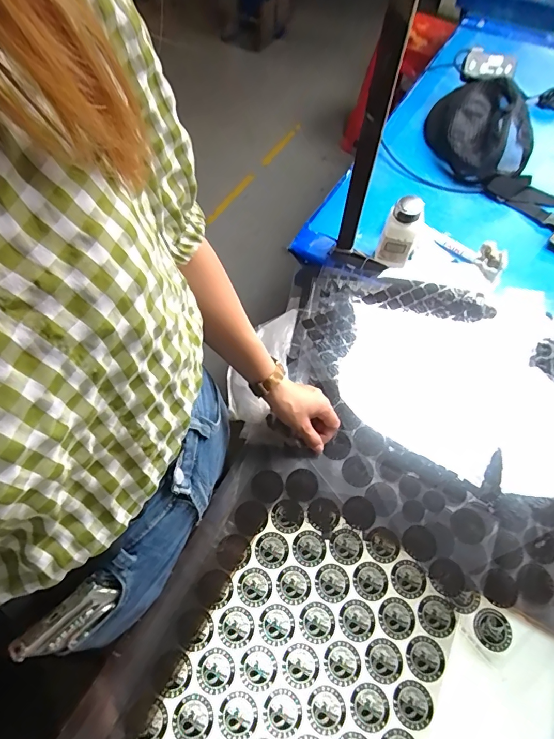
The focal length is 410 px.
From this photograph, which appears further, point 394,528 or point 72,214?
point 394,528

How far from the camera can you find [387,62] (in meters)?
0.48

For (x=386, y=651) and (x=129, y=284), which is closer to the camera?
(x=129, y=284)

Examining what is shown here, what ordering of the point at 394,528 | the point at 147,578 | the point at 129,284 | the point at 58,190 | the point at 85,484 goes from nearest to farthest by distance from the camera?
the point at 58,190
the point at 129,284
the point at 85,484
the point at 147,578
the point at 394,528

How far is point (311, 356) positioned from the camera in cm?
65.1

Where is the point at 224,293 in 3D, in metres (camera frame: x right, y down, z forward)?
(-0.058, -0.081, 0.451)

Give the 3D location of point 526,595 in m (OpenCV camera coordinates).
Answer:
(0.299, 0.271, 0.494)

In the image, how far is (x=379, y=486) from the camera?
0.55 metres

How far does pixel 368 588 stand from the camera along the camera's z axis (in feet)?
1.60

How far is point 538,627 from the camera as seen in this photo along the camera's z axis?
479 millimetres

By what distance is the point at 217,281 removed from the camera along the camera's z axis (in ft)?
1.45

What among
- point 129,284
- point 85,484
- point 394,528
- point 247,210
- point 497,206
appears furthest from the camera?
point 247,210

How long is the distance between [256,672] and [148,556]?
190mm

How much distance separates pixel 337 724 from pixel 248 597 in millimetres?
151

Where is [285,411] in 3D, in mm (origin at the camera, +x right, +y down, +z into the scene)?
(10, 54, 518)

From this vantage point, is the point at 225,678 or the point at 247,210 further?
the point at 247,210

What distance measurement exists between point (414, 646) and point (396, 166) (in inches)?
32.21

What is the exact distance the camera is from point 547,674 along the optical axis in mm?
455

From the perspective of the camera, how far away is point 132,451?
0.878ft

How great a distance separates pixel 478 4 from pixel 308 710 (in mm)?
1437

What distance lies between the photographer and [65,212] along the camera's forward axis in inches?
7.36

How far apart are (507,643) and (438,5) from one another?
246.0cm

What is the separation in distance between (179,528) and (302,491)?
182 millimetres
